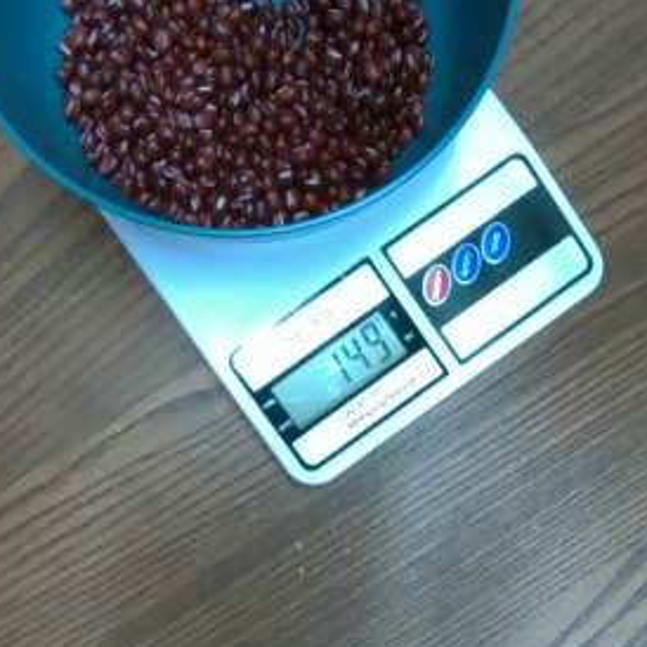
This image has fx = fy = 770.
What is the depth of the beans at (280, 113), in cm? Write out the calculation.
True span ≈ 12.6 cm
Opposite edges: (64, 113), (426, 113)
Apparent span = 426 - 64 = 362 px
Distance from the camera = focal length × true span / apparent span = 770 × 12.6 / 362 = 26.8 cm
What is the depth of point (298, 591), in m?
0.315
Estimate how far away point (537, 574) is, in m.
0.317
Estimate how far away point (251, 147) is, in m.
0.263
